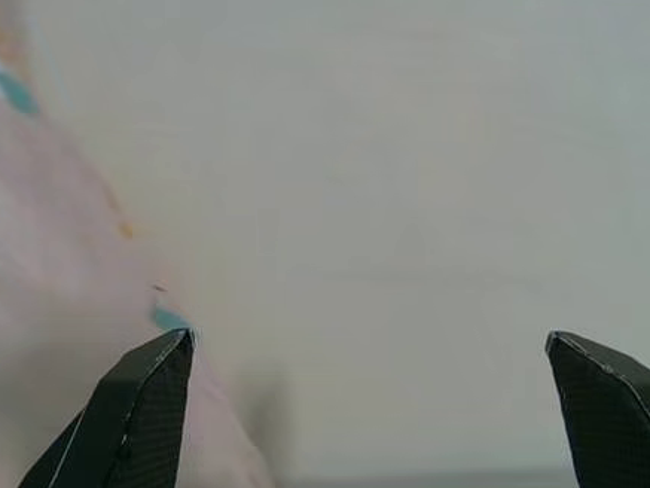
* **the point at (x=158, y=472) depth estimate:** 9.0 centimeters.
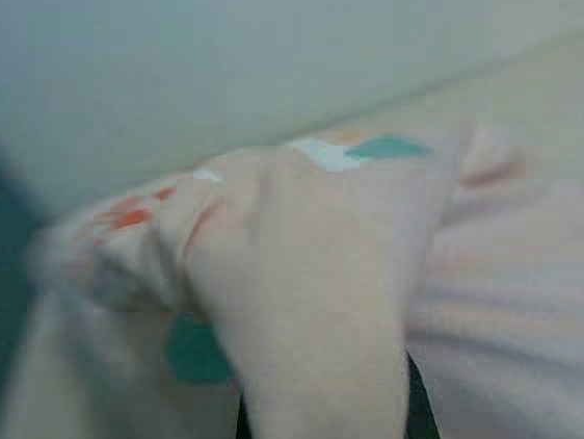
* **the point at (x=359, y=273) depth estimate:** 7.7 centimeters.
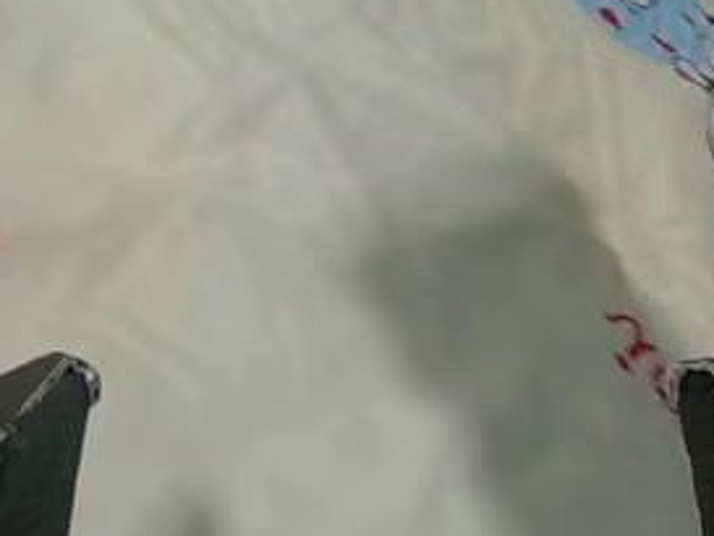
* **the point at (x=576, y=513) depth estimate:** 25.8 centimeters.
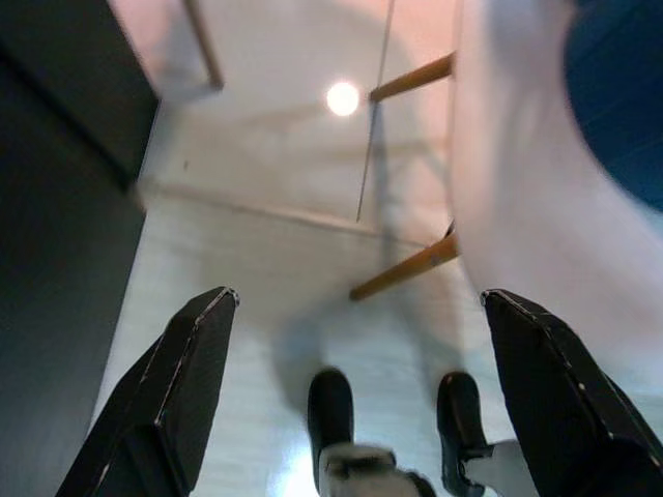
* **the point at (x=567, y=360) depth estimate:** 7.8 centimeters.
